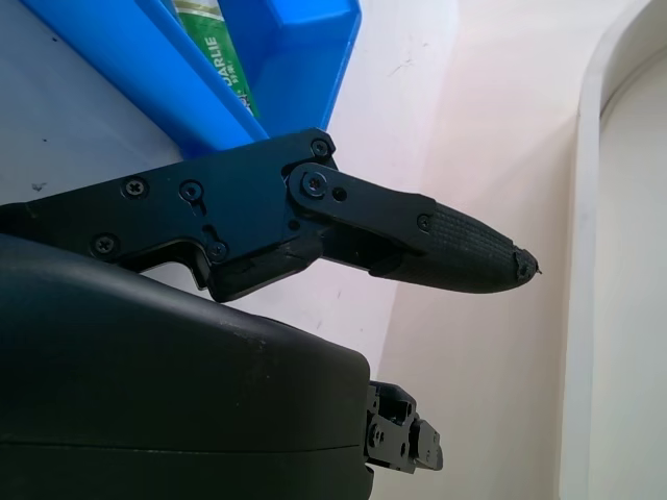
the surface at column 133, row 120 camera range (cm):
21.6
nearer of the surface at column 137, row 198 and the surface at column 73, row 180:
surface at column 137, row 198
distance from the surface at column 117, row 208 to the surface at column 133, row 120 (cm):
17.2
